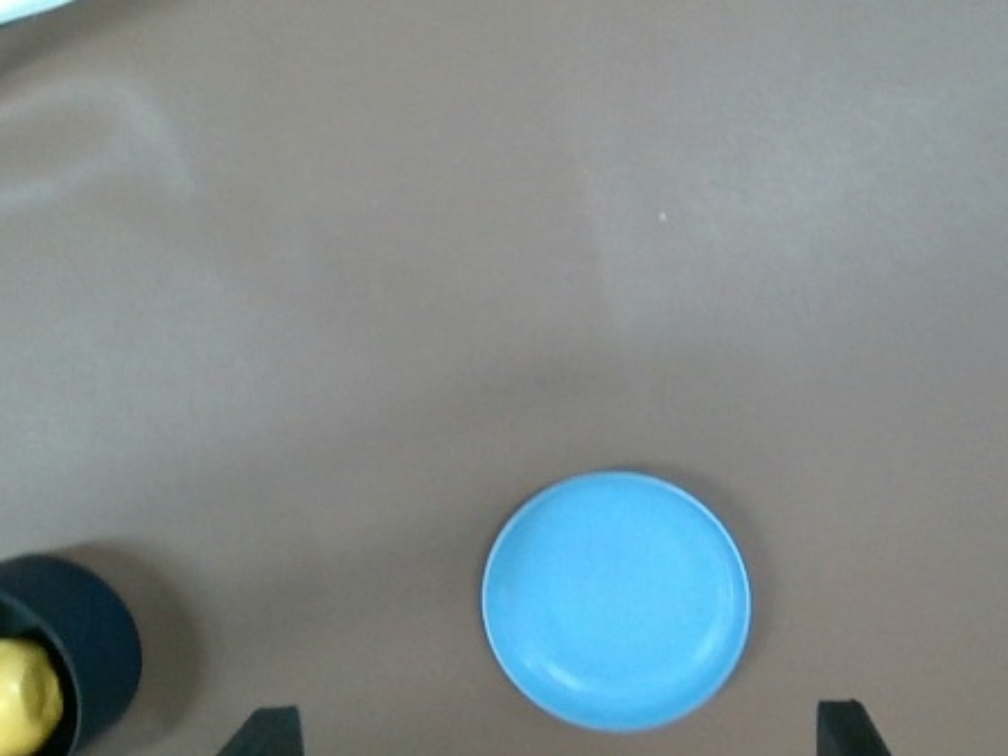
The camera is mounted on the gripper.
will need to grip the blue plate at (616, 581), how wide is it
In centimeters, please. 19.9 cm
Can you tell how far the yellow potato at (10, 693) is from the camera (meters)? 0.637 m
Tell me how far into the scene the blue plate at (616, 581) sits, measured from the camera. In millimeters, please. 661 mm
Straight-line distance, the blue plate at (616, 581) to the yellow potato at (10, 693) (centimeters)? 45.5 cm
